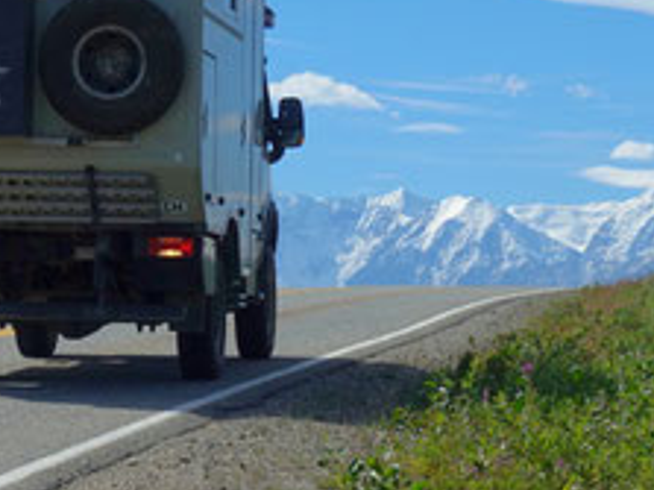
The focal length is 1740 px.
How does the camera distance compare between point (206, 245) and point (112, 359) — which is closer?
point (206, 245)

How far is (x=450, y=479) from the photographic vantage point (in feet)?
29.8

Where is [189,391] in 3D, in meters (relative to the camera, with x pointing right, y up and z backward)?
(-1.12, -1.18, -14.12)

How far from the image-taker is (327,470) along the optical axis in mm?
10073

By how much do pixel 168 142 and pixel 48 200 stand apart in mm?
1117

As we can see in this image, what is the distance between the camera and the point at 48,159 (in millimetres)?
14010

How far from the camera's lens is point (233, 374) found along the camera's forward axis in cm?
1588

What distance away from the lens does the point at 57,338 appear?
1835cm

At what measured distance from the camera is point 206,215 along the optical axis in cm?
1435

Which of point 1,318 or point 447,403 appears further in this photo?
point 1,318

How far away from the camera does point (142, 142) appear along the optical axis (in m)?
14.0

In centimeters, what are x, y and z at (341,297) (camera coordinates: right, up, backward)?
(28, -102, -3408)

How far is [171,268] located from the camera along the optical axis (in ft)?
46.5

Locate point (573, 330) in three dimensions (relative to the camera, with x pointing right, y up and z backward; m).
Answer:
(3.04, -1.05, -21.73)

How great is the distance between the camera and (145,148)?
45.8ft

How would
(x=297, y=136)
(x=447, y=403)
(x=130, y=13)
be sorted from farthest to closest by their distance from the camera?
(x=297, y=136) → (x=130, y=13) → (x=447, y=403)

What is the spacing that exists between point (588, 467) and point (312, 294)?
26829 millimetres

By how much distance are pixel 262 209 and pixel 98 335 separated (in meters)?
4.32

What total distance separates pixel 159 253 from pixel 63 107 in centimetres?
143

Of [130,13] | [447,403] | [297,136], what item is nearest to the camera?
[447,403]

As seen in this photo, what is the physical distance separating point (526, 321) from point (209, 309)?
10.7m

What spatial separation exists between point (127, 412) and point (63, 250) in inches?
88.7
